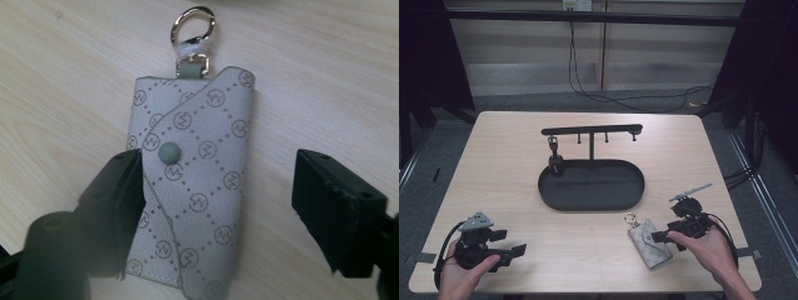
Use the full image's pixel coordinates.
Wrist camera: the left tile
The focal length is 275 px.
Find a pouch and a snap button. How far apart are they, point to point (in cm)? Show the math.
Pouch: pixel (192, 184), depth ≈ 12.5 cm
Snap button: pixel (169, 152), depth ≈ 12.6 cm
Gap across the image ≈ 1.8 cm
Depth gap = 12.6 − 12.5 = 0.1 cm
Total distance = √(gap across the image² + depth gap²) = √(1.8² + 0.1²) = 1.8 cm
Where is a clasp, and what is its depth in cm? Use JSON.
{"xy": [192, 25], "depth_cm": 16.1}
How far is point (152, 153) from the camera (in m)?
0.129
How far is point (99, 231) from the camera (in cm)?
6.6
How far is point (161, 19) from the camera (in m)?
0.168
